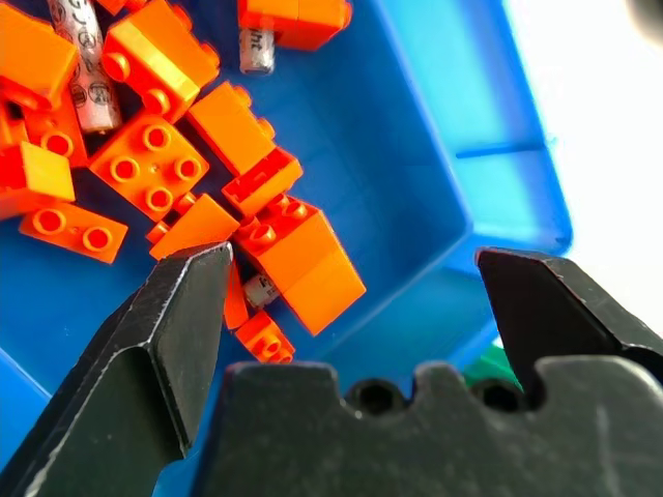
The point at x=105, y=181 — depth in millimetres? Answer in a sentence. It's 138 millimetres away.
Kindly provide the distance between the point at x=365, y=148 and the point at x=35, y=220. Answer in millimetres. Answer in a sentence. My estimate is 135 millimetres.
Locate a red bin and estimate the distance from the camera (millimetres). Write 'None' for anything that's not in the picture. None
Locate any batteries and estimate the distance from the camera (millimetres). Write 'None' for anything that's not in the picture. x=260, y=291, 168 millimetres
